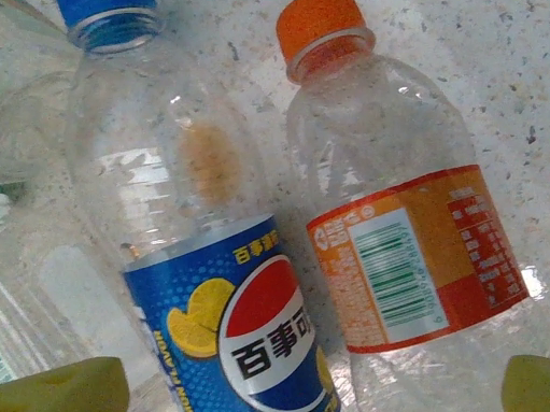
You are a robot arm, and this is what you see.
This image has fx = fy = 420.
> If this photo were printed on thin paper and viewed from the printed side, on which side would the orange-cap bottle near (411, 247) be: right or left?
right
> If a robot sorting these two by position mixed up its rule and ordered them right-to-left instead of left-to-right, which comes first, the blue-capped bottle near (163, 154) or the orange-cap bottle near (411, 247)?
the orange-cap bottle
